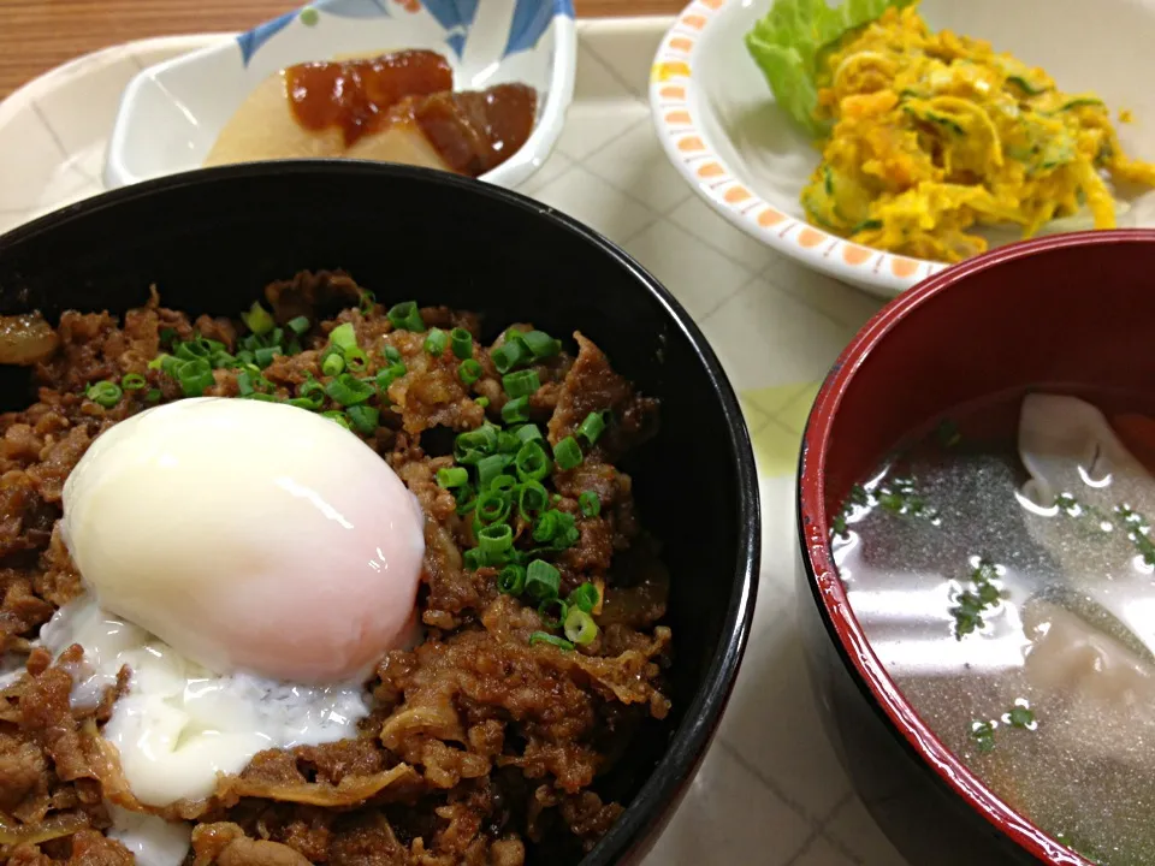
Let me know whether the poached egg is farther from the camera than 7 centimetres.
(A) No
(B) Yes
-> B
What is the distance between the camera and pixel (446,395)?
(A) 20 centimetres
(B) 59 centimetres
(C) 101 centimetres
(D) 35 centimetres
-> A
Estimate how far from the lens the wonton dumpling at (1070,448) is.
(A) 22 centimetres
(B) 14 centimetres
-> A
depth of pixel (1013,626)
(A) 45 centimetres
(B) 20 centimetres
(C) 30 centimetres
(D) 14 centimetres
-> B
Quick one: depth of pixel (93,733)?
(A) 17 centimetres
(B) 8 centimetres
(C) 4 centimetres
(D) 34 centimetres
-> A
Need depth of pixel (1082,187) from the camera.
(A) 92 centimetres
(B) 169 centimetres
(C) 50 centimetres
(D) 27 centimetres
-> D
How far is the wonton dumpling at (1070,448) to pixel (1082,187)?
(A) 8 centimetres
(B) 15 centimetres
(C) 4 centimetres
-> A
